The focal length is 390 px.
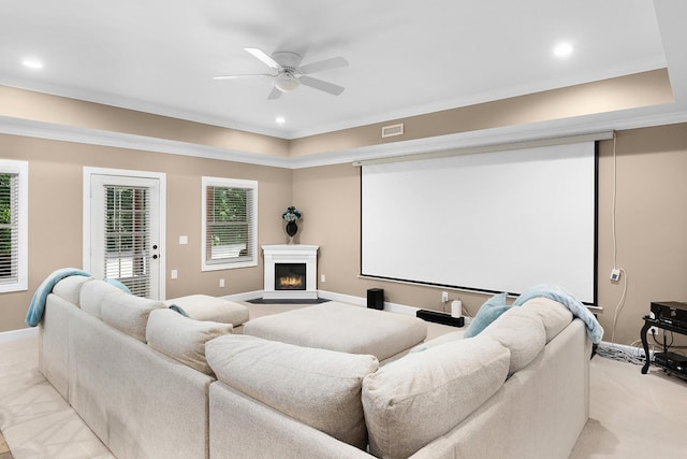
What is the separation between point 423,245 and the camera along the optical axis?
5.62 meters

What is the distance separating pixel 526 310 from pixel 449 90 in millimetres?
3153

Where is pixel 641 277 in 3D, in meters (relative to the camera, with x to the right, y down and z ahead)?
(3.09, 0.50, 4.00)

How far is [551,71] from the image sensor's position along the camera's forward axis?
12.6 feet

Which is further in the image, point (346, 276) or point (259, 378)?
point (346, 276)

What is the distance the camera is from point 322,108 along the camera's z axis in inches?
207

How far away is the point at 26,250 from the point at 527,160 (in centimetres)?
599

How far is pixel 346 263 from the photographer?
6.59 m

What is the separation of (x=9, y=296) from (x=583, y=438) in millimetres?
5712

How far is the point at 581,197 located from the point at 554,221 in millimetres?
382

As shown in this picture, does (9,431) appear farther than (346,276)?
No

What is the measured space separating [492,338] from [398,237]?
4.28 meters

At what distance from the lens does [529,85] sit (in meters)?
4.21

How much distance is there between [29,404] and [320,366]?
2.87 metres

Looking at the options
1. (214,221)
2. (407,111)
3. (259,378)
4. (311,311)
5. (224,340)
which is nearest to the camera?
(259,378)

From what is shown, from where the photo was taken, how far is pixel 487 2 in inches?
105

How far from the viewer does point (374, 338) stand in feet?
10.1

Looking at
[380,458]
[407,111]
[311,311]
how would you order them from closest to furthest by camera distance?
[380,458], [311,311], [407,111]

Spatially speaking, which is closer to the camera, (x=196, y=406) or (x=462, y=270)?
(x=196, y=406)

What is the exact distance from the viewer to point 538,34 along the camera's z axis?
10.2ft

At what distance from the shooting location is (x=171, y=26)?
118 inches

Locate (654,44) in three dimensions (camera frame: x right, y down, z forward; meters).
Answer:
(2.63, -1.56, 3.26)

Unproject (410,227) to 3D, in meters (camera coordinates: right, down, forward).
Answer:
(1.00, -0.03, 5.76)
